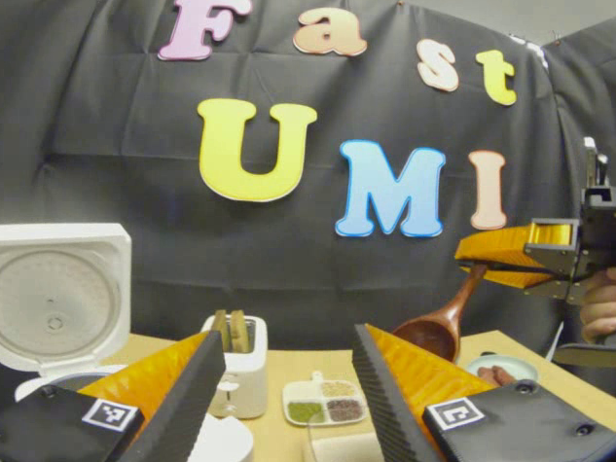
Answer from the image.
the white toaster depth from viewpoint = 52.2 centimetres
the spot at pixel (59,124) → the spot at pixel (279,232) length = 88.5 centimetres
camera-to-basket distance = Basket not visible
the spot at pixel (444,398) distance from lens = 8.4 centimetres
